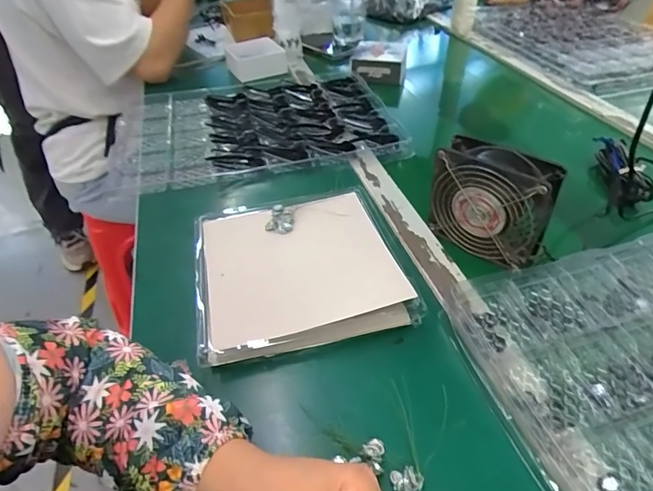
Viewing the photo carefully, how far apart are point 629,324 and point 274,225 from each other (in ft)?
1.192

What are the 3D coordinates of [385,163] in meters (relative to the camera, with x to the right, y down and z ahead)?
(0.089, -0.125, 0.647)

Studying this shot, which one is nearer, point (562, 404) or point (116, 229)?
point (562, 404)

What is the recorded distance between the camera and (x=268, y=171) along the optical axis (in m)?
0.614

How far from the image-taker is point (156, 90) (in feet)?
2.890

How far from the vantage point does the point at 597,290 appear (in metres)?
0.420

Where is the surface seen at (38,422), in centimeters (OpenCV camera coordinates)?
(-17.2, 10.6, 25.5)

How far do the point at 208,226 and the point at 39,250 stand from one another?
1.774 m

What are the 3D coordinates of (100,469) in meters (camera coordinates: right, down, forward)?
(-0.153, 0.151, 0.289)

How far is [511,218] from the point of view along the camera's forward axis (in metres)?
0.433

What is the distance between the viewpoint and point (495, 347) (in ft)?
1.205

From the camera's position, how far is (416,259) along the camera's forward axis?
0.486 metres

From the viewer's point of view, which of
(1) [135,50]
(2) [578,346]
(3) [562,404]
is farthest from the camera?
(1) [135,50]

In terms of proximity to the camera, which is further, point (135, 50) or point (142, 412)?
point (135, 50)

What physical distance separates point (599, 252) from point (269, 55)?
743 millimetres

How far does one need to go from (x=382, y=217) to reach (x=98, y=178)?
0.776 metres

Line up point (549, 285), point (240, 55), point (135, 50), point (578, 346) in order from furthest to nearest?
point (240, 55)
point (135, 50)
point (549, 285)
point (578, 346)

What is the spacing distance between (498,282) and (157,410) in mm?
310

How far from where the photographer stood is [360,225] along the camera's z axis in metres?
0.488

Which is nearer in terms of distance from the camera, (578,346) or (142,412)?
(142,412)

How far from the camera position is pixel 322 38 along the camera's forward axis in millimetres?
1206

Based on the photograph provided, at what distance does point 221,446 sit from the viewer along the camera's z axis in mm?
254

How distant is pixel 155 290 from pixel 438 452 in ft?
1.154
